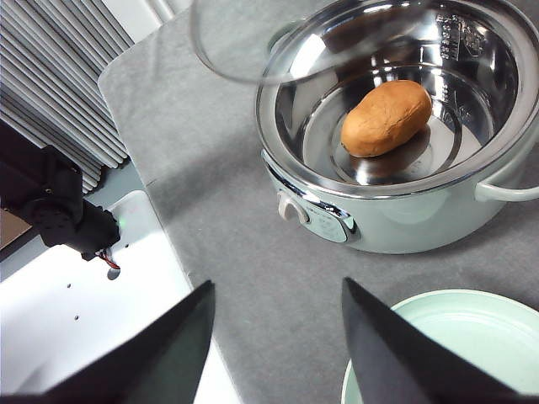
[request] Exceeds 3.9 cm in width: the potato?
[reply] yes
[request] Estimate how far from the lens the potato is. Measure in cm. Digits only.
[reply] 35.3
[request] I'd like the distance from the camera to the lid at (238,35). Measure in cm. Digits only.
[reply] 64.4
